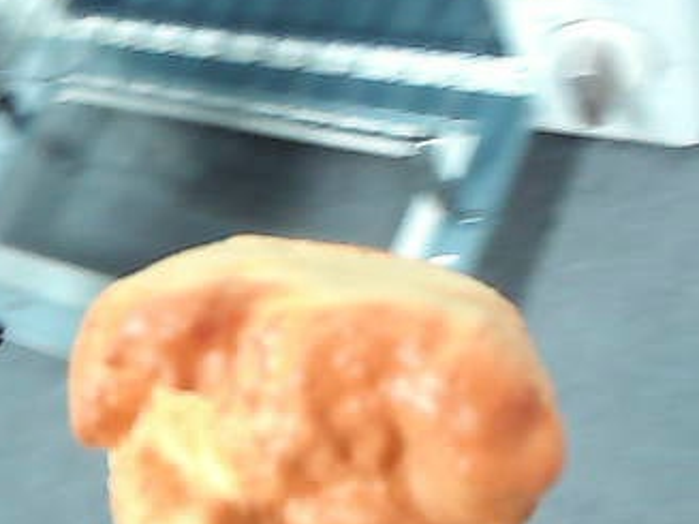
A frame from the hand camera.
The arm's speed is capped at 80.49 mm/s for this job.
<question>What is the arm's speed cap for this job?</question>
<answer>The arm's speed is capped at 80.49 mm/s.</answer>
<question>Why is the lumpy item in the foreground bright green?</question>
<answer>It isn't green; it's golden brown with orange patches.</answer>
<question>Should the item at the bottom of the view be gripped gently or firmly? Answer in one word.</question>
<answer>Gently</answer>
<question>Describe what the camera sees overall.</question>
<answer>A golden-brown, lumpy item that looks like baked bread fills much of the lower part of the view. Behind it is a blurry, pale blue-grey frame-like structure with a dark area inside, resting on a grey surface. A whitish piece with a rounded, darker spot is in the top right corner.</answer>
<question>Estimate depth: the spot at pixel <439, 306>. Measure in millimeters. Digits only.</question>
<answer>93</answer>
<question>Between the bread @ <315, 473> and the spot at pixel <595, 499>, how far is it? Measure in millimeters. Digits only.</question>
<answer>296</answer>
